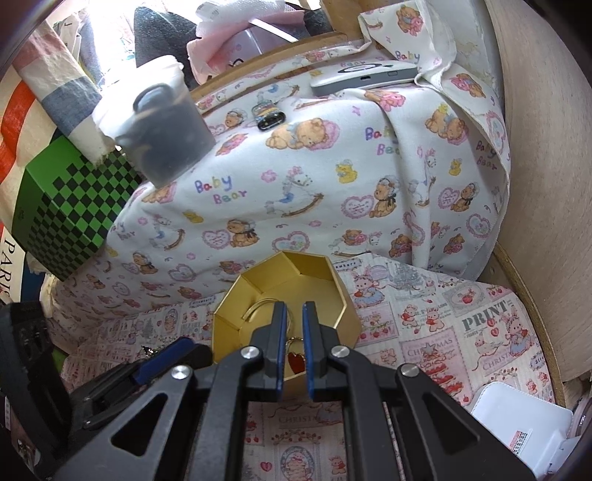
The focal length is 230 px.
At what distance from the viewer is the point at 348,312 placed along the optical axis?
144 millimetres

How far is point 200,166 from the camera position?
0.523 feet

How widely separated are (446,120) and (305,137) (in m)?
0.107

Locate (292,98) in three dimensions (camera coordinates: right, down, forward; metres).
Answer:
(-0.002, -0.133, 0.168)

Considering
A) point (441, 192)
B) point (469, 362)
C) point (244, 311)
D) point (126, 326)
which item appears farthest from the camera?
point (126, 326)

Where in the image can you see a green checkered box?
(70, 218)

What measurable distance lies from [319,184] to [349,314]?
0.095 metres

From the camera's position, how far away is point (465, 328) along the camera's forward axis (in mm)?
145

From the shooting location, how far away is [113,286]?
0.833 ft

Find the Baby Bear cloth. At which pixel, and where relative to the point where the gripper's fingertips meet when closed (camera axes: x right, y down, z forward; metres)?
(333, 178), offset (0.028, -0.089, 0.030)

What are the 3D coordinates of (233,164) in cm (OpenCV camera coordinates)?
(-4.3, -6.1, 14.9)

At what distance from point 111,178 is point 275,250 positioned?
226mm

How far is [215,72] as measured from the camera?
0.249 meters

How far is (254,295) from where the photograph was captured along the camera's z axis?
0.759 feet

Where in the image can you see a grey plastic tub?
(163, 126)

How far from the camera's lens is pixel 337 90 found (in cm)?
14.5

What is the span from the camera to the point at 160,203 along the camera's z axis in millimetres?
167

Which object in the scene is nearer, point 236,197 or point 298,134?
point 298,134

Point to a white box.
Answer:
[518, 422]

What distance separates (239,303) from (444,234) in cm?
23.6

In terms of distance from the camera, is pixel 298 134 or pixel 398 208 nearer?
pixel 298 134
